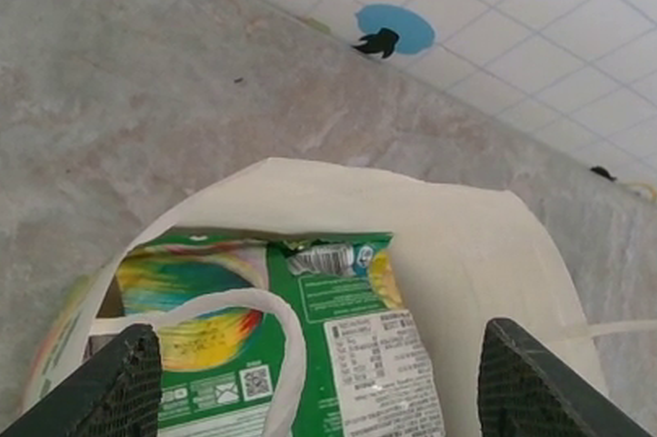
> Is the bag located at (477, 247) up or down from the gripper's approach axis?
In the gripper frame, pointing straight at the bag located at (477, 247) requires the gripper to move down.
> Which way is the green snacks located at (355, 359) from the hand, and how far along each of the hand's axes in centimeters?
1.7 centimetres right, 13.9 centimetres down and 12.9 centimetres forward to reach the green snacks located at (355, 359).
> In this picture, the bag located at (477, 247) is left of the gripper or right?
Easy: right.
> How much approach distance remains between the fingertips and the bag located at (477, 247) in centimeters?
16.1 centimetres in the pointing direction.
